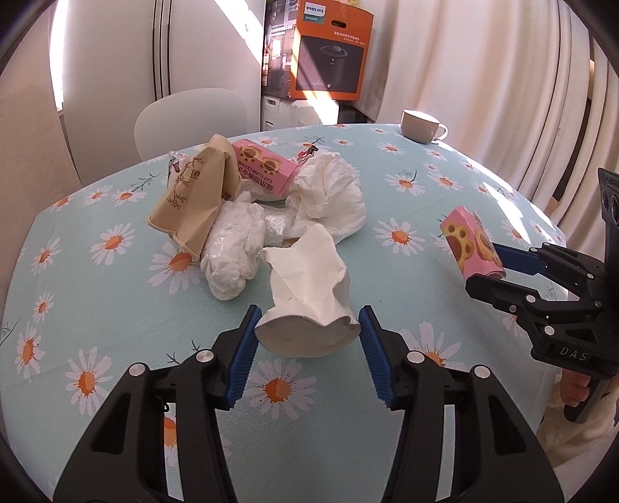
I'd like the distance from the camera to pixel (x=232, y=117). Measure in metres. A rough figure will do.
0.70
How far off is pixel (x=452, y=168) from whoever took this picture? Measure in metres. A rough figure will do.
0.42
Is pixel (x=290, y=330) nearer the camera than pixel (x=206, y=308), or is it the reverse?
pixel (x=290, y=330)
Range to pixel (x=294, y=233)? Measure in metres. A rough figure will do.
0.21
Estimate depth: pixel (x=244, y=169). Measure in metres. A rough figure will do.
0.20
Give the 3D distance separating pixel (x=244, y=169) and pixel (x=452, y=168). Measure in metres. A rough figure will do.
0.44
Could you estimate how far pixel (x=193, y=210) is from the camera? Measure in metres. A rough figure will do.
0.15
